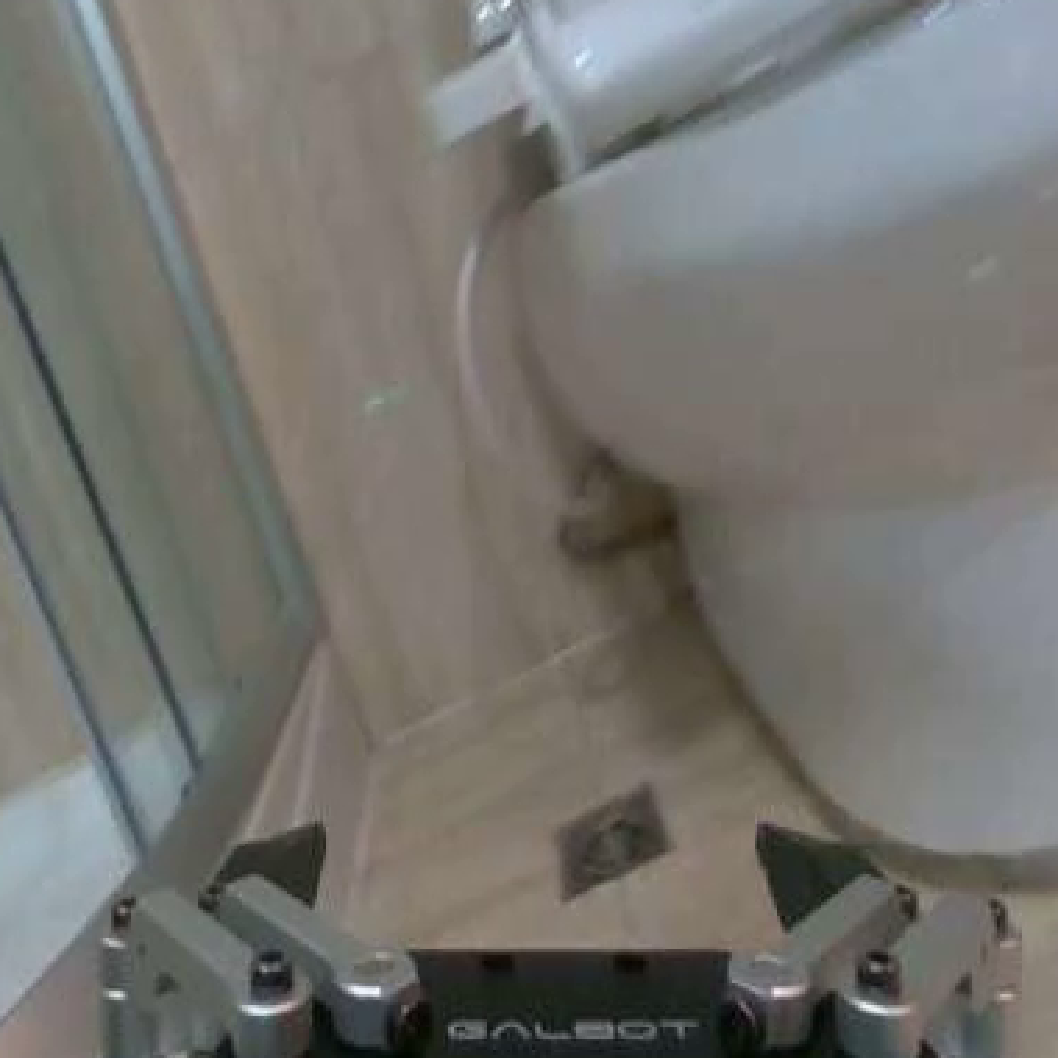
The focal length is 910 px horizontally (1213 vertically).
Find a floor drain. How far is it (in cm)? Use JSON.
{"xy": [602, 845], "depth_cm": 82.7}
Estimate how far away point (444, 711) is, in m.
1.183
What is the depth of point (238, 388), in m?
1.096
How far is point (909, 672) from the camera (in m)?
0.589
